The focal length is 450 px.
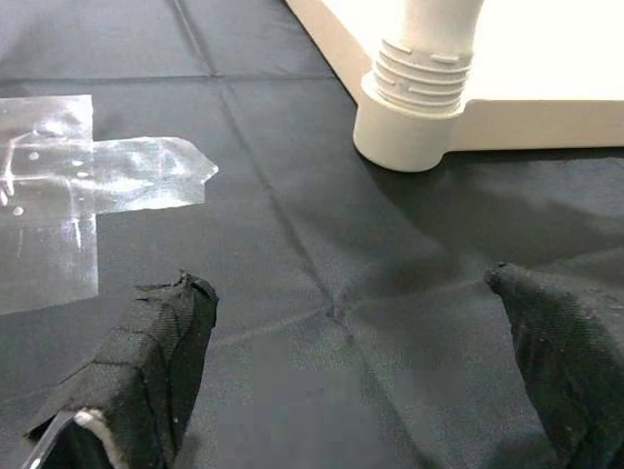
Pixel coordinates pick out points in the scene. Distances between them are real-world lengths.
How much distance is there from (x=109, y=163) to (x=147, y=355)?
0.182 meters

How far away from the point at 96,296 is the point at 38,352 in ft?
0.088

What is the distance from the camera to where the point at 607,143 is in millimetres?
301

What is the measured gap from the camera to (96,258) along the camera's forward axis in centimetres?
18.5

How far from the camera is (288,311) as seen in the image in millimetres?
176

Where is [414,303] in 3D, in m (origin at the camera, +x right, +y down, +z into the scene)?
(0.042, 0.028, 0.184)

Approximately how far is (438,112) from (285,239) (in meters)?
0.101

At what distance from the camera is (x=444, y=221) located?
0.737ft

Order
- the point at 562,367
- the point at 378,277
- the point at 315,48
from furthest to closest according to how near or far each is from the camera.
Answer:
the point at 315,48 > the point at 378,277 > the point at 562,367

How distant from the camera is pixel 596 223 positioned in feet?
0.796

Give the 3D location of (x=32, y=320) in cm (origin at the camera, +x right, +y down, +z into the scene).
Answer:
(-9.8, 3.0, 16.1)

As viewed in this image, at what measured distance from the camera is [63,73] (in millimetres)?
283

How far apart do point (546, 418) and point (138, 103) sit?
0.261 metres

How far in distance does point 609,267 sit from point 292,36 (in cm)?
28.4

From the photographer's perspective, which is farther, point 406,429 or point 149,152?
point 149,152

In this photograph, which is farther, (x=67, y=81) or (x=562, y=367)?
(x=67, y=81)

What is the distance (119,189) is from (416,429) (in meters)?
0.165

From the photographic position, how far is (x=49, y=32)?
1.046ft

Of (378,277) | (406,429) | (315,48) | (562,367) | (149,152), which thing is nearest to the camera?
(562,367)

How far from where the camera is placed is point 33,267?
178mm

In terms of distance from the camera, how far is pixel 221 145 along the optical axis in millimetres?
251

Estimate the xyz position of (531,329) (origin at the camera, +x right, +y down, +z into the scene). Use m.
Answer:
(0.043, 0.019, 0.087)

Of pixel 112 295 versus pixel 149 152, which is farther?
pixel 149 152
